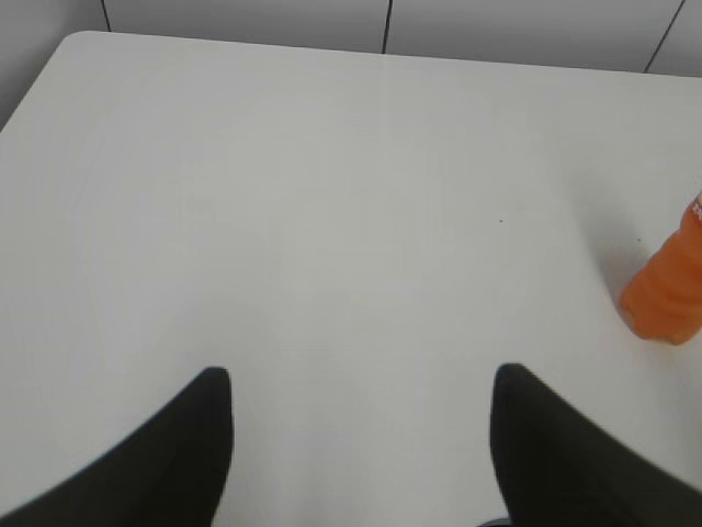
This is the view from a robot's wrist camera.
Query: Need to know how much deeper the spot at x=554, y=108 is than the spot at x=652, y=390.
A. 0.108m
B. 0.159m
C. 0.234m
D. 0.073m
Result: C. 0.234m
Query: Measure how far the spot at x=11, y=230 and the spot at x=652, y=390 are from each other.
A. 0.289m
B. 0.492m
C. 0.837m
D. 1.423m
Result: B. 0.492m
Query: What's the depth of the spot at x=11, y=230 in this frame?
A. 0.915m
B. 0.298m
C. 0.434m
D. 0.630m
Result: C. 0.434m
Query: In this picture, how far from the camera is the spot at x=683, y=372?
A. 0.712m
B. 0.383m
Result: B. 0.383m
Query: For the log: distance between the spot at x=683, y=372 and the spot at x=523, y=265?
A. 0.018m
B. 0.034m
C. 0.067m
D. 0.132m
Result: D. 0.132m
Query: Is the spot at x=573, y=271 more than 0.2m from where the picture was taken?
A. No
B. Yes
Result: B. Yes
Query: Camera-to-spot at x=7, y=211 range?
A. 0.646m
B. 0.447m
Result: B. 0.447m
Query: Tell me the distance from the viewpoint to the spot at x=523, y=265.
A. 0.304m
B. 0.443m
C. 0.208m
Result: B. 0.443m
